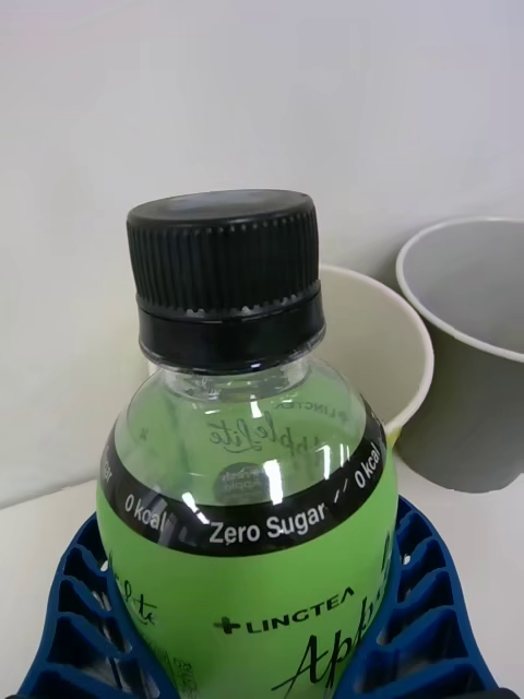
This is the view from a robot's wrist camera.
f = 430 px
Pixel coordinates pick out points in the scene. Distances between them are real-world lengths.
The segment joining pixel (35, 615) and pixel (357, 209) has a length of 19.0 in.
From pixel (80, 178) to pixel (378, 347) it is 10.4 in.
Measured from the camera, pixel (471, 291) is 18.4 in away.
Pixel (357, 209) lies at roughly 15.1 in from the camera.
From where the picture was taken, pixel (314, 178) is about 13.8 in away.
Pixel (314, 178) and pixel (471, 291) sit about 9.1 in from each other.
